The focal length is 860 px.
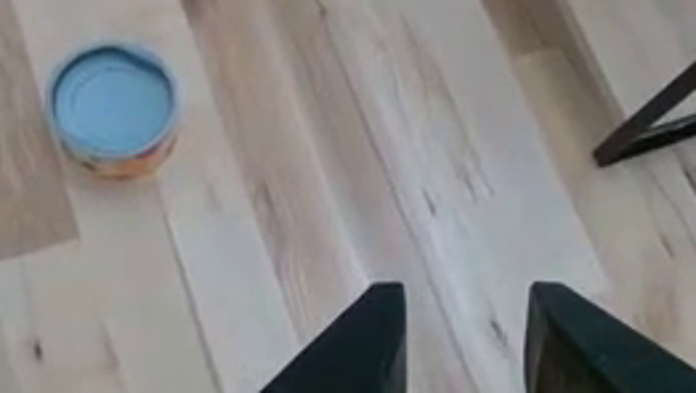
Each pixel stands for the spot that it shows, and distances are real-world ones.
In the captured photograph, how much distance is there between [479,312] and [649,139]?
156 millimetres

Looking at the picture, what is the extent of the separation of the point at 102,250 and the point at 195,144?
0.246 ft

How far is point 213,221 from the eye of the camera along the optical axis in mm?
463

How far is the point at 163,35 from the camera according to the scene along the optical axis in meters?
0.49

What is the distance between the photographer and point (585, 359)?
0.08 m

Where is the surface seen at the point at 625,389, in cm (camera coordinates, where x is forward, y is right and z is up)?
(7.4, 2.4, -1.7)

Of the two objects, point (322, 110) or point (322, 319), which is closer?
point (322, 319)

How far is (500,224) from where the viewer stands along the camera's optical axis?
486mm

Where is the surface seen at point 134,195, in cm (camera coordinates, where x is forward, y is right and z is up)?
(46.1, -11.2, 0.1)

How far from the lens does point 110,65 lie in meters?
0.45

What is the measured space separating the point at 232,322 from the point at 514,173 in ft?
0.59

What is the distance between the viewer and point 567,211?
0.49 meters

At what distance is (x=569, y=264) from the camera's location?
1.590 feet

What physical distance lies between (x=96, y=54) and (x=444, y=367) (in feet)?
0.80

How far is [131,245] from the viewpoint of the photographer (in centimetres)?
45.2

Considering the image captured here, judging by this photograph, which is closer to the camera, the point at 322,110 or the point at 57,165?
the point at 57,165

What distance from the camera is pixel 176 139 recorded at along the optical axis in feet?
1.53

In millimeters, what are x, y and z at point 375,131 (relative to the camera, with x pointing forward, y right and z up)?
(493, 17, 37)

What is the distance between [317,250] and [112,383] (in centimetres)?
12.2
